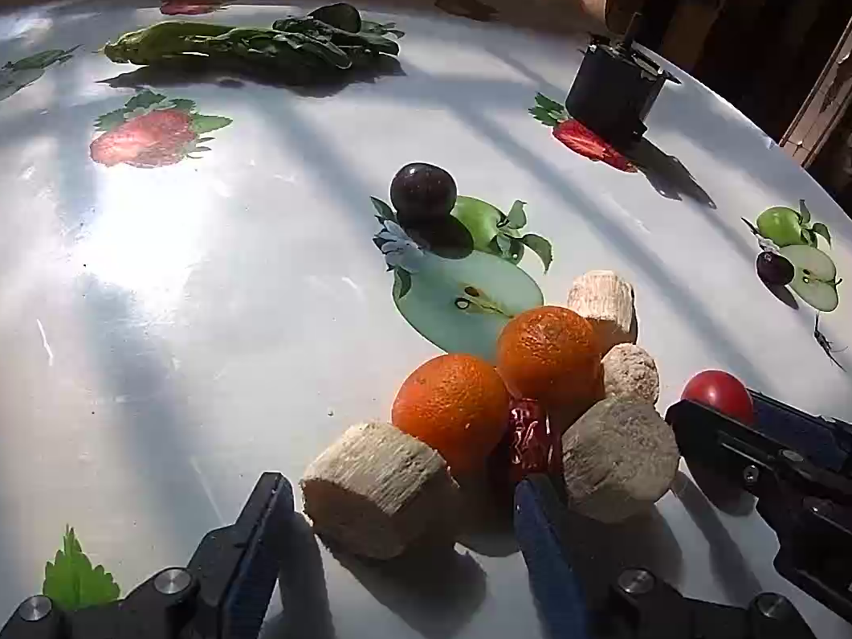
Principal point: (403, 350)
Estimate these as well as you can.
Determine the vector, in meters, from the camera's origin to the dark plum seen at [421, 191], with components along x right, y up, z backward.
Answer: 0.007, 0.062, -0.183
